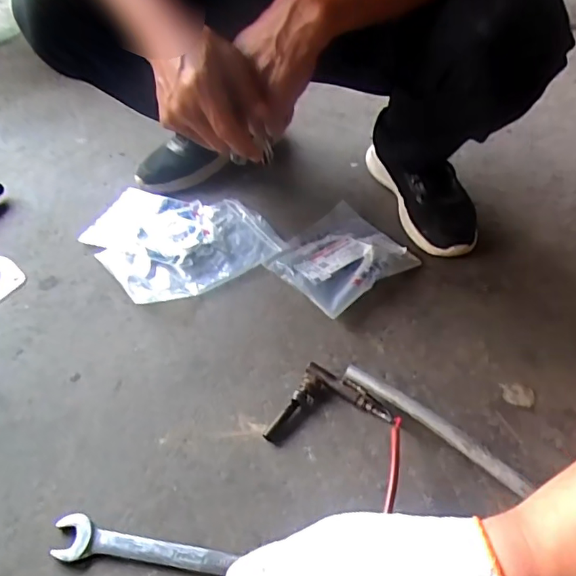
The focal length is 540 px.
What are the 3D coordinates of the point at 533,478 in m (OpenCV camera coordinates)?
(0.243, 0.188, 0.535)

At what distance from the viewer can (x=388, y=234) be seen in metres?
0.795

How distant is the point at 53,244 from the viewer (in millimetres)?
827

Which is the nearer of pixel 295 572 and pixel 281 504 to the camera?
pixel 295 572

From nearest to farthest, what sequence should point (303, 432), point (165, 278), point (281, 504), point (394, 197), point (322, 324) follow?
point (281, 504) → point (303, 432) → point (322, 324) → point (165, 278) → point (394, 197)

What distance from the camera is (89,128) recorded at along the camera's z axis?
1042 millimetres

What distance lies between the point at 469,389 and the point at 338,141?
57.7 centimetres

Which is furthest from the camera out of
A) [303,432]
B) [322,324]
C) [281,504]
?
[322,324]

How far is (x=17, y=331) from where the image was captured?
71.3 centimetres

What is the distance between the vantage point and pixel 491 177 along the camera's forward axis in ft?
2.974

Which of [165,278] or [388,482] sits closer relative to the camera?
[388,482]

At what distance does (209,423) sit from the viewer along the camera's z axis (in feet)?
1.956

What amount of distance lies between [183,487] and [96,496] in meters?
0.086

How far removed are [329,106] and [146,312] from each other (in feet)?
1.988

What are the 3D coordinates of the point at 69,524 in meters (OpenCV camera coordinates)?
(-0.211, 0.228, 0.521)

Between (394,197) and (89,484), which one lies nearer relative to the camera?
(89,484)

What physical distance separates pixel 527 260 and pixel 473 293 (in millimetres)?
105

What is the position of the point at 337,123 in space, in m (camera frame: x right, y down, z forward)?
(0.099, -0.326, 1.073)

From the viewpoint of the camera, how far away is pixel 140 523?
51.6cm

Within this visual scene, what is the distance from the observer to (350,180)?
0.903m

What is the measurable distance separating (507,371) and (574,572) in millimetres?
434

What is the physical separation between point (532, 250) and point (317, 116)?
1.702 feet

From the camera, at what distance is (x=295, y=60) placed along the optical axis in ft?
1.640
